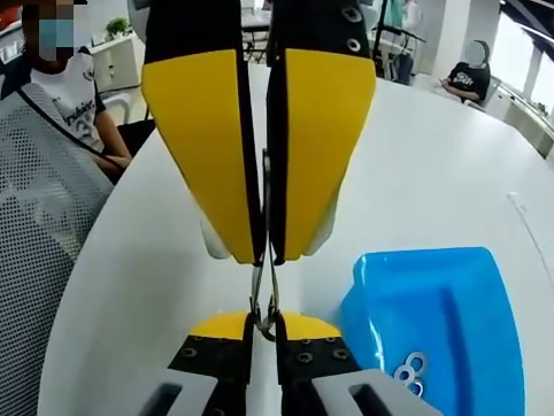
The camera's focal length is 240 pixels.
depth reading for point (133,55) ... 222.3 cm
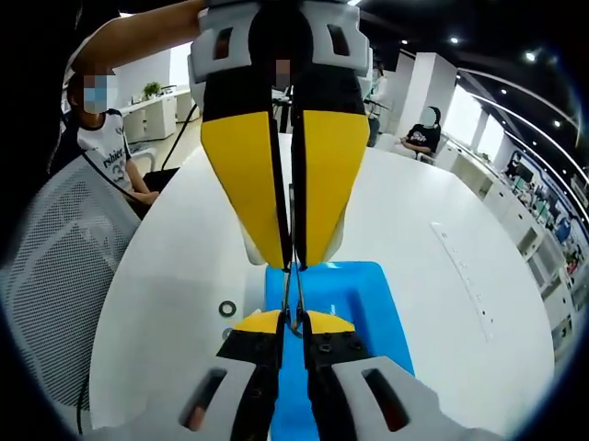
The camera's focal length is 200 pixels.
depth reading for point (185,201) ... 30.5 cm
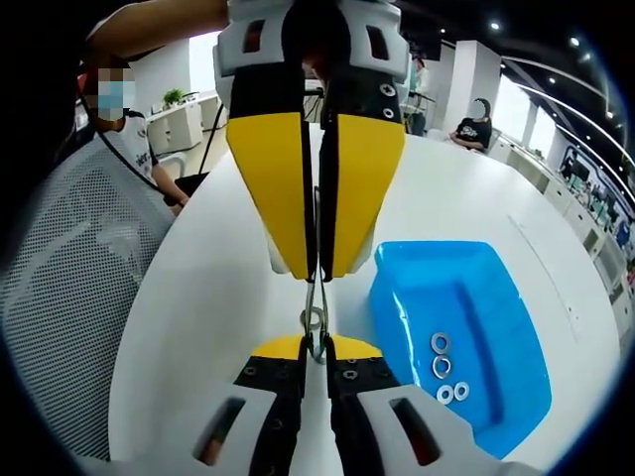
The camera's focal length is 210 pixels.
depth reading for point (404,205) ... 27.1 cm
